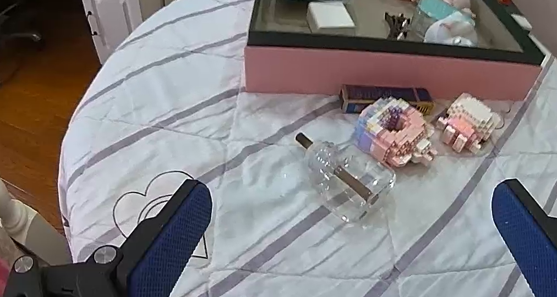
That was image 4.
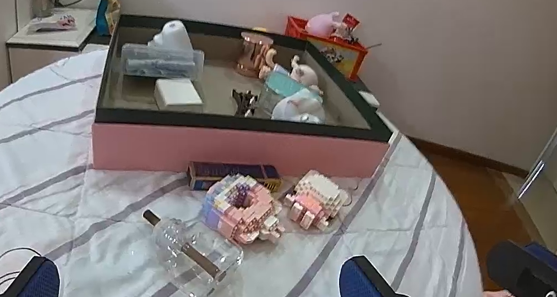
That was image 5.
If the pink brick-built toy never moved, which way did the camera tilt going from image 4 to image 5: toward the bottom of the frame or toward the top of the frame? toward the top of the frame
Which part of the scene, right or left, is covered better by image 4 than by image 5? left
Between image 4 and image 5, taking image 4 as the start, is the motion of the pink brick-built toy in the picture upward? no
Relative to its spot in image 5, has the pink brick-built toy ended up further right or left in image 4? right
